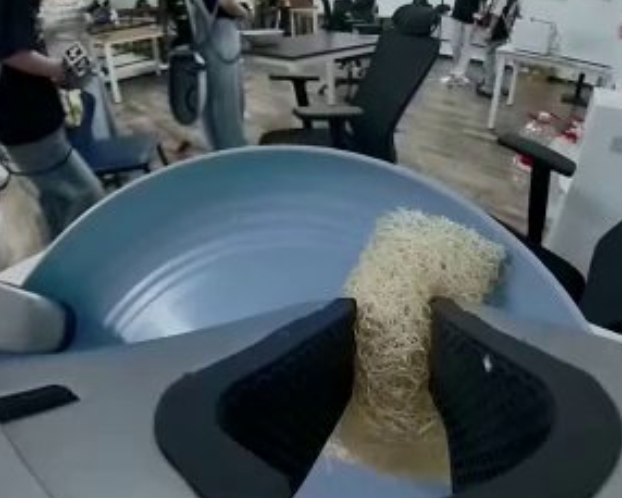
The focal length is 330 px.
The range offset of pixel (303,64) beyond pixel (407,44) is 0.549 metres.
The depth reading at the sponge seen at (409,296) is 0.114 metres.
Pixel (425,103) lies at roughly 3.058 metres from the camera.
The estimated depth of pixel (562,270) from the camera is 0.771 metres.
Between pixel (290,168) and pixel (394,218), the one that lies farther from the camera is pixel (290,168).
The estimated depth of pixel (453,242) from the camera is 0.116 metres.
